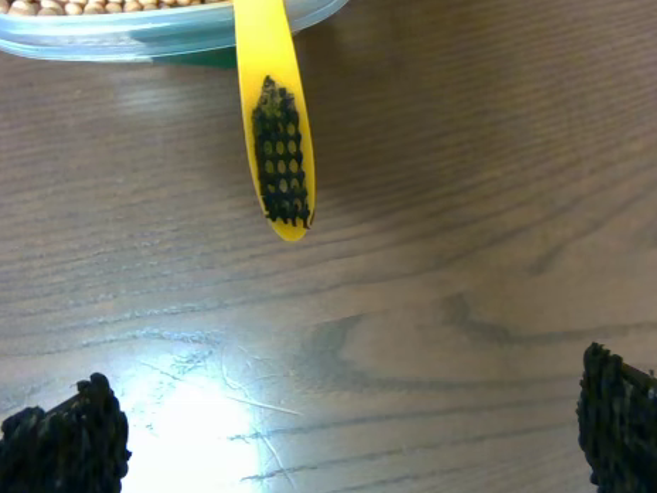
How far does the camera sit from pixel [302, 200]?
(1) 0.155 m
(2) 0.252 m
1
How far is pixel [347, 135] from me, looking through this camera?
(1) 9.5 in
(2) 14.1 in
1
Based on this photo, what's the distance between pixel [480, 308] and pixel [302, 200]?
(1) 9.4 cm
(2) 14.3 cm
2
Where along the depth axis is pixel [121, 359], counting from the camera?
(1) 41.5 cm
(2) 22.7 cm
2
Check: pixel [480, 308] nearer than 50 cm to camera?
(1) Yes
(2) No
1
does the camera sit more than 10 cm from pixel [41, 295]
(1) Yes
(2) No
1
